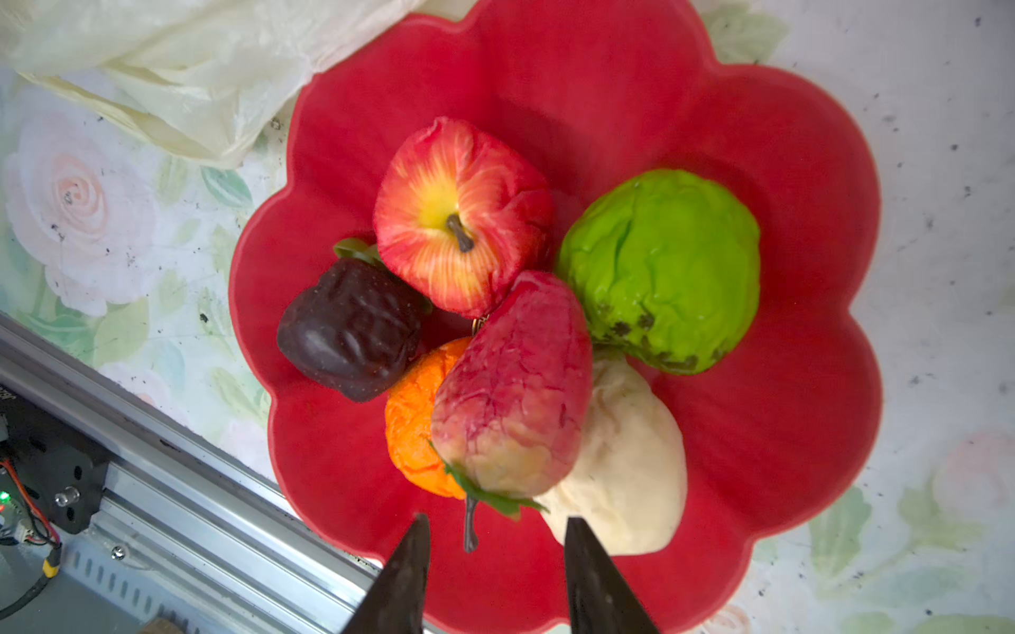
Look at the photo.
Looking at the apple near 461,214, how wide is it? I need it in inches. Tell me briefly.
roughly 2.3 inches
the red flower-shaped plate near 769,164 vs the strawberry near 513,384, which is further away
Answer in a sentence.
It would be the red flower-shaped plate.
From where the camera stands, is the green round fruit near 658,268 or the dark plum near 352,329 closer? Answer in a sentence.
The green round fruit is closest.
